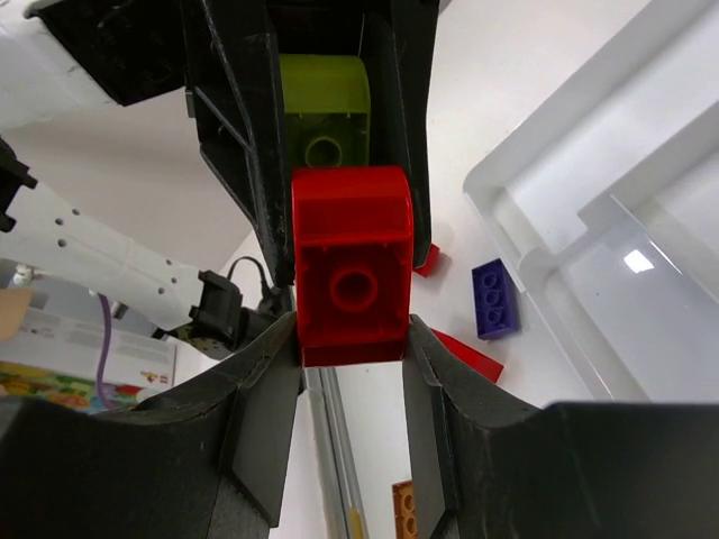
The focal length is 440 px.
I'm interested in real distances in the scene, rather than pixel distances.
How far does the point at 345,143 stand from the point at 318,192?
0.040 m

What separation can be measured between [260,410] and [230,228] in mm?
767

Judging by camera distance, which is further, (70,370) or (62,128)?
(70,370)

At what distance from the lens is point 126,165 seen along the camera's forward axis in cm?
68.8

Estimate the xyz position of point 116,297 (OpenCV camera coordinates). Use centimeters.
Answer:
(-26.0, 3.1, 44.8)

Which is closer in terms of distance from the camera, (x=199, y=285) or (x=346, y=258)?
(x=346, y=258)

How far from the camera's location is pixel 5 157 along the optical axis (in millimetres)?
360

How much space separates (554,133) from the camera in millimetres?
371

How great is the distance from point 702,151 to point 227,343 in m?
0.482

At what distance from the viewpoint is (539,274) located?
0.325m

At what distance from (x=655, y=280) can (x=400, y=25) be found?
239 millimetres

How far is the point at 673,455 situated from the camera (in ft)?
0.103

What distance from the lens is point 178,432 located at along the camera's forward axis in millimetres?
54

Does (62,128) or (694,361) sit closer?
(694,361)

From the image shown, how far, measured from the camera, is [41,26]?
21.0 cm

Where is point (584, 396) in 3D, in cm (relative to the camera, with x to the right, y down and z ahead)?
(14.0, 8.5, 28.5)

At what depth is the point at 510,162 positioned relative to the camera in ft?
1.258

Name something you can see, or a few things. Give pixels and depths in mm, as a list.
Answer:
- red lego [351,270]: 120 mm
- yellow-green lego [326,106]: 140 mm
